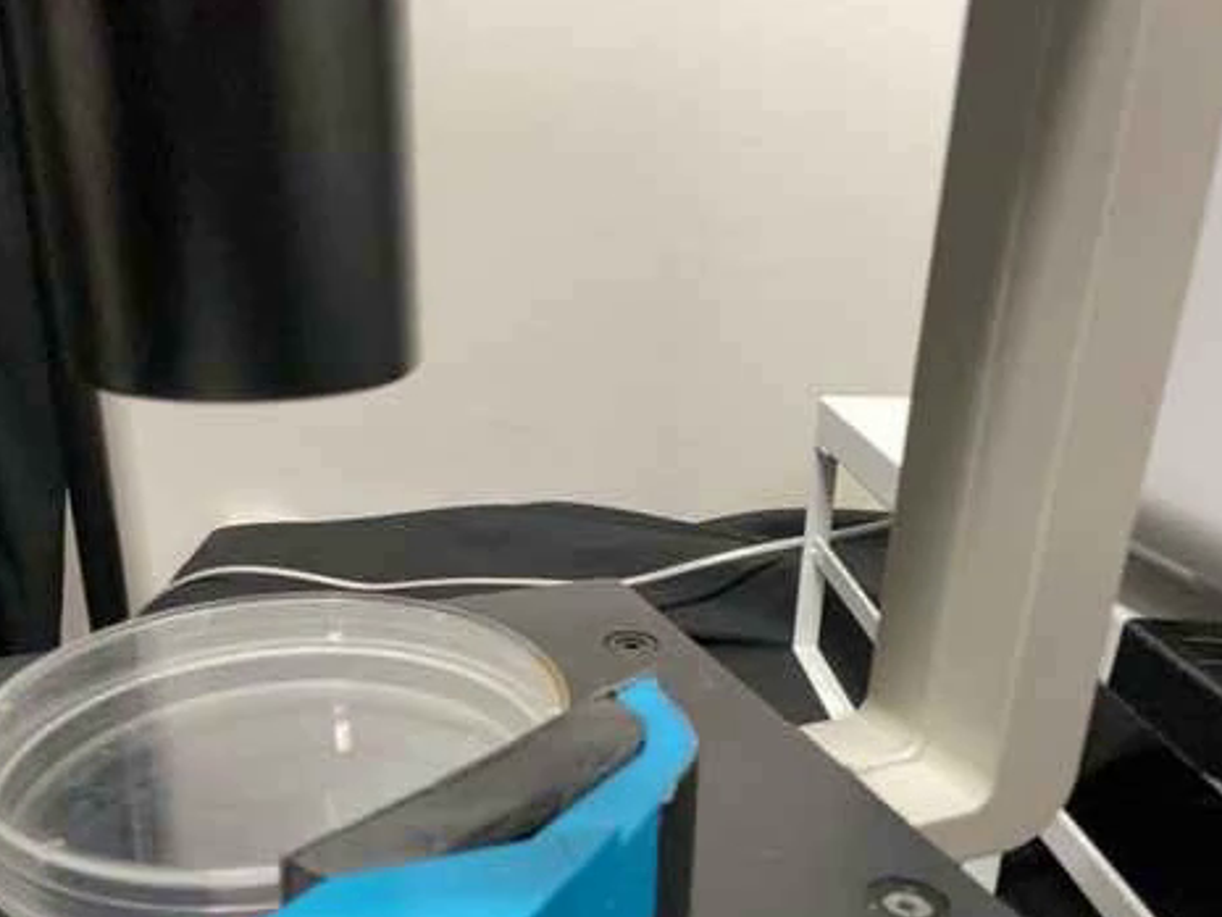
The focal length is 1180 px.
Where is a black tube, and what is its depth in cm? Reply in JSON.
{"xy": [214, 127], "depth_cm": 12.4}
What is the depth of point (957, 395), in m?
0.218
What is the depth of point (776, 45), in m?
0.822
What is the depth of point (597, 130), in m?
0.829
